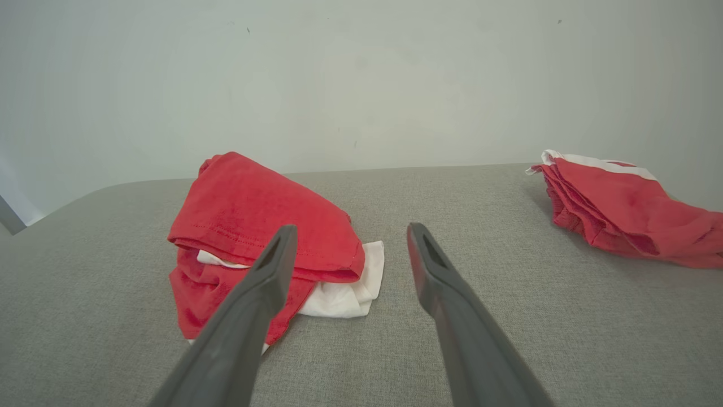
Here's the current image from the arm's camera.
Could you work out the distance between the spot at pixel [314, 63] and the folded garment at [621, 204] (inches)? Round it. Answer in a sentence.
In the real scene, the spot at pixel [314, 63] and the folded garment at [621, 204] are separated by 22 in, point to point.
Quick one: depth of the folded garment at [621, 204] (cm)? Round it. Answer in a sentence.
Measured from the camera, the folded garment at [621, 204] is 26 cm away.
